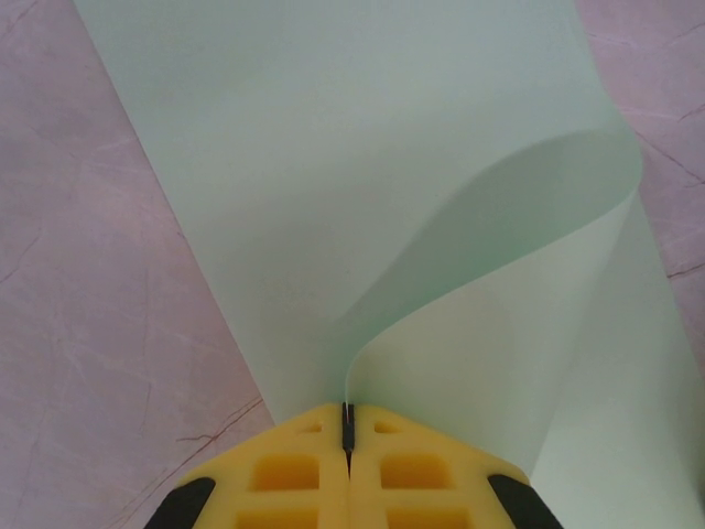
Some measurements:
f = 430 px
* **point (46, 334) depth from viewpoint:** 8.8 centimetres.
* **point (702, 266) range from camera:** 10.0 centimetres.
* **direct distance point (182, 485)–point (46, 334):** 5.1 centimetres.
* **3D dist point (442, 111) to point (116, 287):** 7.7 centimetres.
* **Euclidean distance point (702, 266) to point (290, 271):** 9.6 centimetres.
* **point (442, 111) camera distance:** 9.2 centimetres.
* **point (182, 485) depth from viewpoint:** 6.0 centimetres.
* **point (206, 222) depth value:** 8.9 centimetres.
